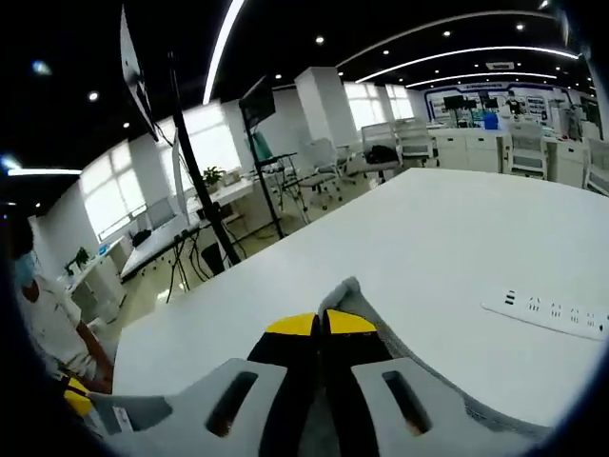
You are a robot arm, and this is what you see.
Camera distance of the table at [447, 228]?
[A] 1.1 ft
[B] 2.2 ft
[A] 1.1 ft
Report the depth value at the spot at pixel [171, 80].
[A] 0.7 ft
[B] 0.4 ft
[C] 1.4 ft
[C] 1.4 ft
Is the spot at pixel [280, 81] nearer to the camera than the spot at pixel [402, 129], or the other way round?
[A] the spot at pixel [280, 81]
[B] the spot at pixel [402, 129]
[B] the spot at pixel [402, 129]
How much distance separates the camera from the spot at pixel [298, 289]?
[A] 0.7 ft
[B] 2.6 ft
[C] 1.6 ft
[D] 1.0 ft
[D] 1.0 ft
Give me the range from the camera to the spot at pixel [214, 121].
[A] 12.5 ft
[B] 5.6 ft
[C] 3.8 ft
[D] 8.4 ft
[A] 12.5 ft
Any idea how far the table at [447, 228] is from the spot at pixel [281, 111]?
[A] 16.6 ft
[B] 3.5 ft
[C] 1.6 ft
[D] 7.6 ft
[A] 16.6 ft
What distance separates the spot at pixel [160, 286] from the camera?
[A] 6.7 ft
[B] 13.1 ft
[A] 6.7 ft
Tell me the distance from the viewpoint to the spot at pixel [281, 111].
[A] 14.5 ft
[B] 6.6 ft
[A] 14.5 ft
